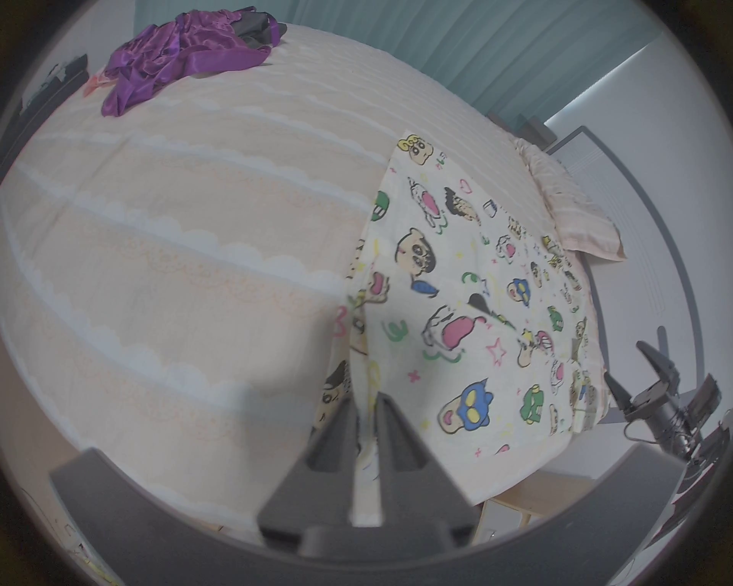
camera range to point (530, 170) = 57.8 centimeters.
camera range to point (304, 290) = 11.5 centimeters.
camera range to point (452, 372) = 12.0 centimeters.
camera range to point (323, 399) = 9.9 centimeters.
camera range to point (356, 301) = 12.0 centimeters.
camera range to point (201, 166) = 10.7 centimeters.
